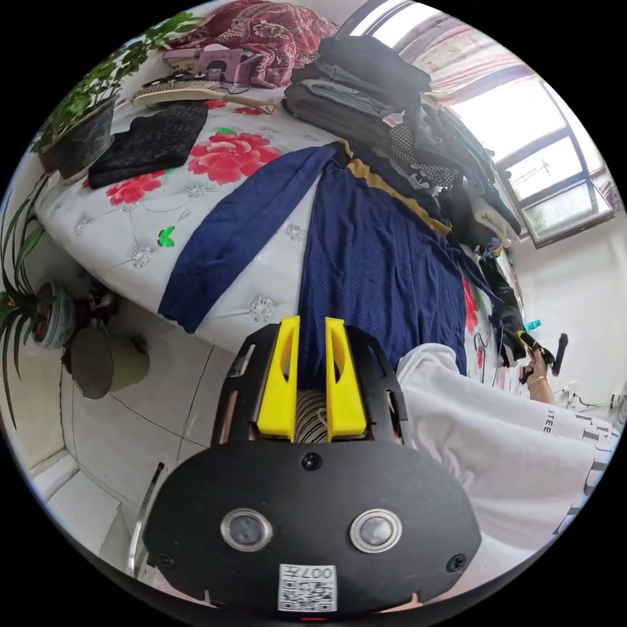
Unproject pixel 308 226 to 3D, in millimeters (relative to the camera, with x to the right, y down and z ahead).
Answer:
(-11, -141, 262)

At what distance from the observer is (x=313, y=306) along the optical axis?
23.0 cm

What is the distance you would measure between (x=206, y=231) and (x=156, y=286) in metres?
0.09

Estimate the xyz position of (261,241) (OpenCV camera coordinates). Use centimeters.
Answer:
(-6.9, -9.9, 21.8)

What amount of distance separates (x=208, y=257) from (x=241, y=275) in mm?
45

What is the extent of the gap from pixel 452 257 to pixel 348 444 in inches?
23.04

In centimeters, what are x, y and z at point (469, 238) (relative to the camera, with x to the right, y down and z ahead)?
(56.2, -29.4, 49.2)

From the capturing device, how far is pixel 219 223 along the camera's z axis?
20.1 centimetres

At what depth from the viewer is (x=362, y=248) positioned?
11.51 inches

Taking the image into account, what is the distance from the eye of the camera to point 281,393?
0.07 m

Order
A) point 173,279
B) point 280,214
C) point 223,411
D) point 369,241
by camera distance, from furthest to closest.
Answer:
1. point 369,241
2. point 280,214
3. point 173,279
4. point 223,411

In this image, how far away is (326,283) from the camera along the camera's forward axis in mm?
247

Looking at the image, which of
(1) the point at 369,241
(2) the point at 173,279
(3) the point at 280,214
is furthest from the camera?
(1) the point at 369,241

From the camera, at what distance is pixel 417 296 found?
327 mm

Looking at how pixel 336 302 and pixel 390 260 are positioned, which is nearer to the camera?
pixel 336 302

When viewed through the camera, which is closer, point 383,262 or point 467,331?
point 383,262

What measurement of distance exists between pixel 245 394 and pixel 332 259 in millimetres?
233

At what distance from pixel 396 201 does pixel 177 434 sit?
1.26 m

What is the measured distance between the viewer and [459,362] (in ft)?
1.18

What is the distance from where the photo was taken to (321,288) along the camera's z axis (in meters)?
0.24

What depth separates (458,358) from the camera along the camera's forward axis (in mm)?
358

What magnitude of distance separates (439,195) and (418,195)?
216 mm
